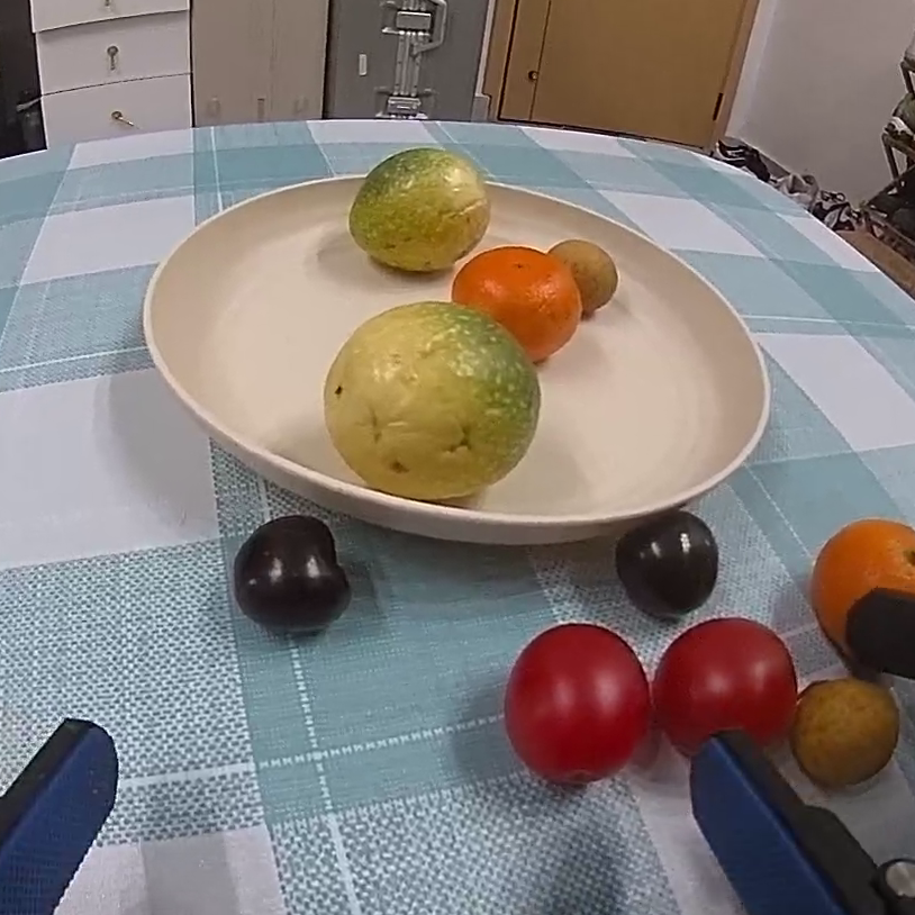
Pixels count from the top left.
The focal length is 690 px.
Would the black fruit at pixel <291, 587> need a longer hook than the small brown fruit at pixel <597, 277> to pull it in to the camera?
no
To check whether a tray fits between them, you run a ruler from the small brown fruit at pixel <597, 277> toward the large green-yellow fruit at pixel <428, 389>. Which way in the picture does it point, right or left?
left
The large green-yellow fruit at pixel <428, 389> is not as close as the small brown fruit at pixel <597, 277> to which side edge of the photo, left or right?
right
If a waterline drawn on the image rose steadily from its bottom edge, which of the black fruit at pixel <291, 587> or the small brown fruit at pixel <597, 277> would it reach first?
the black fruit
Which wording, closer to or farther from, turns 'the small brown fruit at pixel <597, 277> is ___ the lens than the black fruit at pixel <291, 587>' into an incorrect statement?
closer to
